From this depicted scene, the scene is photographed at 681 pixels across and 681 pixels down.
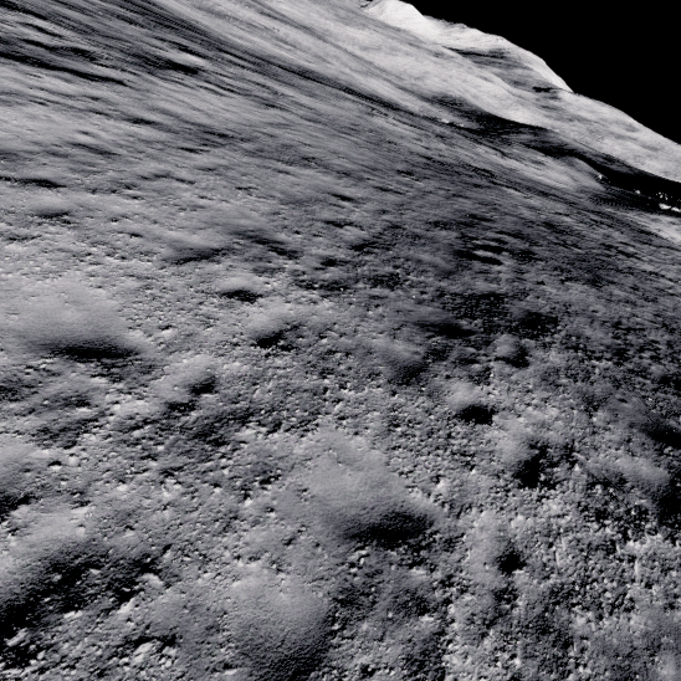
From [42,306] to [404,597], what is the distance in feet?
17.9

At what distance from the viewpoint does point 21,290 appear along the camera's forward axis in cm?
501

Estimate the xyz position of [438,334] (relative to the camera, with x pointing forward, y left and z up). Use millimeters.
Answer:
(7326, -1763, 106)

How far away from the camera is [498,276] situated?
1030cm

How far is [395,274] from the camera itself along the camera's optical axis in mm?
8737

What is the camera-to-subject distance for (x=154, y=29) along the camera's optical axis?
59.8ft

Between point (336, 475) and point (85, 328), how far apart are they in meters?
3.65

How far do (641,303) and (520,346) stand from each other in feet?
24.1

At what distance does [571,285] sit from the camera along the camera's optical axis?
37.8 ft

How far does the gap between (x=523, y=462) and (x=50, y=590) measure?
553 cm

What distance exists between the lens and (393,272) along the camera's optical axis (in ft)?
28.7

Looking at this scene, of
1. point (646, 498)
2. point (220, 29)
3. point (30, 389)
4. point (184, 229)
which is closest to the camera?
point (30, 389)

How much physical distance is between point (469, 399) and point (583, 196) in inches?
1227

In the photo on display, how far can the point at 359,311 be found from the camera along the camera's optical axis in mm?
7204

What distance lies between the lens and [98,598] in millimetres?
3152

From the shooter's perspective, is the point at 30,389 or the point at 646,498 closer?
the point at 30,389

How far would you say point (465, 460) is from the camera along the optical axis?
5.40 meters

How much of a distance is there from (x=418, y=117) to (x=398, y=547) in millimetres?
33850

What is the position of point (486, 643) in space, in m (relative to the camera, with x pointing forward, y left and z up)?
(3.89, -1.40, -2.92)

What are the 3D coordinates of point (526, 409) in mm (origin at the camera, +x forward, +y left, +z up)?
(6482, -2958, -1100)

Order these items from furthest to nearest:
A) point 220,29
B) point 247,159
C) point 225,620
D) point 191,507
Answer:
point 220,29
point 247,159
point 191,507
point 225,620

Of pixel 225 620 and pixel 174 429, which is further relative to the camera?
pixel 174 429

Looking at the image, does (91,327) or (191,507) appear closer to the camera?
(191,507)
